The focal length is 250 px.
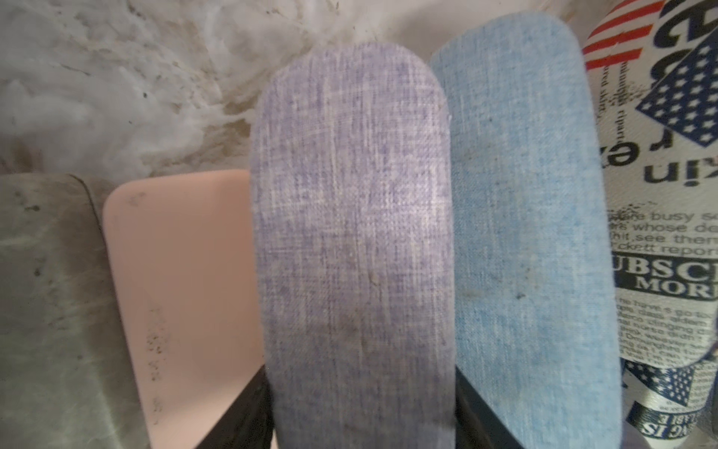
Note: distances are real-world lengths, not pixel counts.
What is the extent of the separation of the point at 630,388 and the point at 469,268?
0.126 metres

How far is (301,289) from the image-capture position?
0.067 meters

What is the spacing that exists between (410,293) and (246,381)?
90mm

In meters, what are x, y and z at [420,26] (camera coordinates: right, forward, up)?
(0.034, 0.132, 0.102)

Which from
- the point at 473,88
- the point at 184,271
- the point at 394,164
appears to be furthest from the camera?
the point at 184,271

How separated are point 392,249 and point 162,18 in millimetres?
154

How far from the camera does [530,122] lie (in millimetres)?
77

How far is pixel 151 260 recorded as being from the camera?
0.331 feet

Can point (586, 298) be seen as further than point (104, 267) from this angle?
No

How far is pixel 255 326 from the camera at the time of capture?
4.30 inches

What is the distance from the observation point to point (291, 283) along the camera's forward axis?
6.8 cm

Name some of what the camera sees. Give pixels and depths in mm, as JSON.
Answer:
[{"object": "pink case", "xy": [182, 272], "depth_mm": 103}, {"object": "light blue case", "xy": [524, 213], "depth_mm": 79}, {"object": "lavender case", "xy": [350, 213], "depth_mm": 63}]

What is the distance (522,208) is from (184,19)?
167 millimetres

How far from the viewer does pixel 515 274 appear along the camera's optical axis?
0.080 metres

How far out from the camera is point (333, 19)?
0.127 m

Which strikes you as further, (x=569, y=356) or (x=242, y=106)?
(x=242, y=106)

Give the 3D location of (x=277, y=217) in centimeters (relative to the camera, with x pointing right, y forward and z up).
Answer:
(-2.1, 6.8, 0.4)

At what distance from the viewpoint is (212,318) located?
106mm
